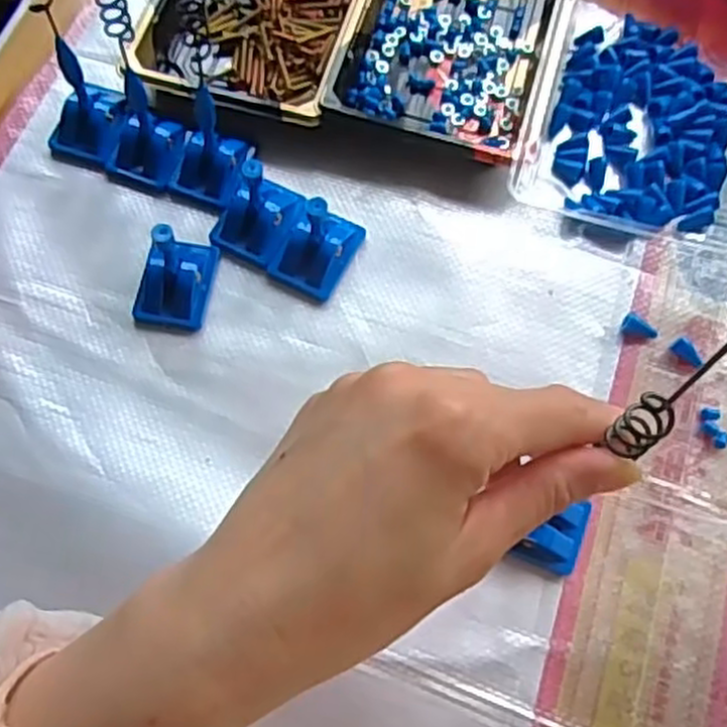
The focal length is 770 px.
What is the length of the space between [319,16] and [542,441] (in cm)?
31.3

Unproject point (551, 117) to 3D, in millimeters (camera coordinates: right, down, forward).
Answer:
(99, -131, 418)

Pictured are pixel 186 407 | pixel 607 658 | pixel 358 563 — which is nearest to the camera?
pixel 358 563

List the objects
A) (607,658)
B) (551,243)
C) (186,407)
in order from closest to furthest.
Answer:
1. (607,658)
2. (186,407)
3. (551,243)

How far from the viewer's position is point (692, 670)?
31.5 centimetres

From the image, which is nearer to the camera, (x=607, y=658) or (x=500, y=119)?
(x=607, y=658)

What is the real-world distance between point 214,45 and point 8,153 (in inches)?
4.98

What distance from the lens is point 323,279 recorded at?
37.0 cm

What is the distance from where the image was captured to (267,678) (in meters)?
0.195

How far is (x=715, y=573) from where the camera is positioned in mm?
331

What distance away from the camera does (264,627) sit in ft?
0.642

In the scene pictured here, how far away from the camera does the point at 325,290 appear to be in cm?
37.2

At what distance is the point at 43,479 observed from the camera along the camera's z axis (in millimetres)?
325

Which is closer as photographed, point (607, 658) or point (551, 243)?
point (607, 658)

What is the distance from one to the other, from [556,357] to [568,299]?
1.22 inches

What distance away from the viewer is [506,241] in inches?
15.34

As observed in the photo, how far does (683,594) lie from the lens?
326 mm

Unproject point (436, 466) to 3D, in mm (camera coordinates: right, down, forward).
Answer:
(18, 27, 199)

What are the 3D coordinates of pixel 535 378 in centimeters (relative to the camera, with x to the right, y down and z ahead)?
(8.0, 0.8, 36.4)

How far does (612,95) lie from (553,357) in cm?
15.6

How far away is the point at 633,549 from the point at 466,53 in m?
0.274

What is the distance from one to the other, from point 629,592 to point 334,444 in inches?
7.05
